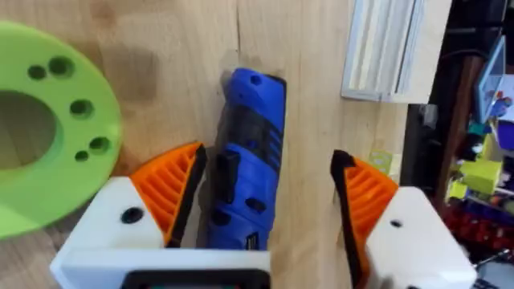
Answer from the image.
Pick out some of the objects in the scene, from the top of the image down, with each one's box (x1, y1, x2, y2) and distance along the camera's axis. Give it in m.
1. green plastic ring: [0, 22, 121, 238]; 0.140 m
2. blue cordless screwdriver: [207, 68, 287, 250]; 0.188 m

